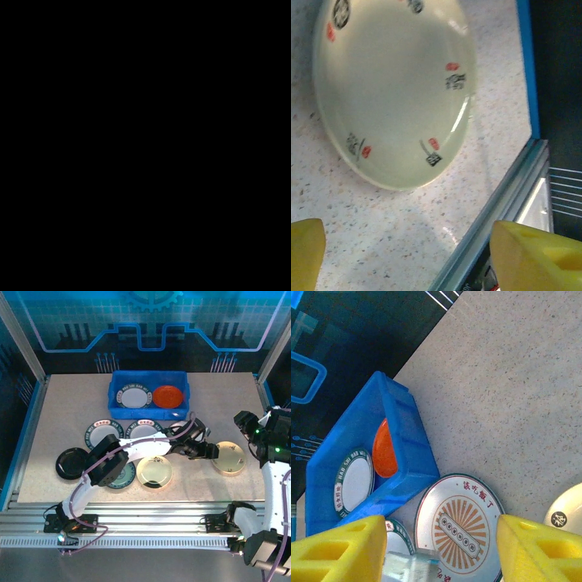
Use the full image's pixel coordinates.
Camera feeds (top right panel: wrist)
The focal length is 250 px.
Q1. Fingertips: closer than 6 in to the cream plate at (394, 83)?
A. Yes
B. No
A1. A. Yes

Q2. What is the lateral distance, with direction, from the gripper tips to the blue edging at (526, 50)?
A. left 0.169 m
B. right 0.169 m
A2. B. right 0.169 m

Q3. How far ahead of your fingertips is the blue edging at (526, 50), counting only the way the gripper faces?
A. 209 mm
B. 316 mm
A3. B. 316 mm

